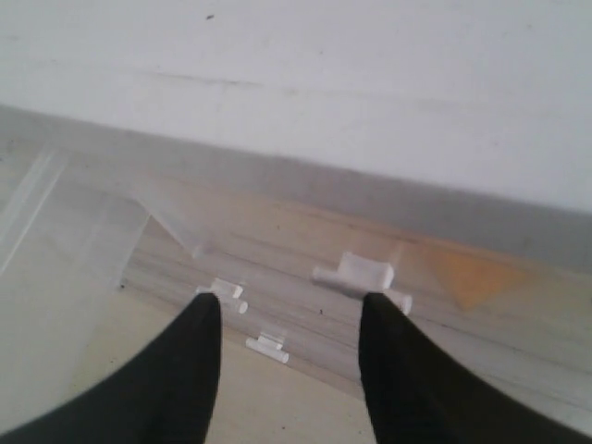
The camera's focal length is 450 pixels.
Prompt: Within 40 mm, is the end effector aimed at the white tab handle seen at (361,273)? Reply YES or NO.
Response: YES.

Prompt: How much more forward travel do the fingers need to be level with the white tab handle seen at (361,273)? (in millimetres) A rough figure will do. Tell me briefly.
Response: Roughly 14 mm.

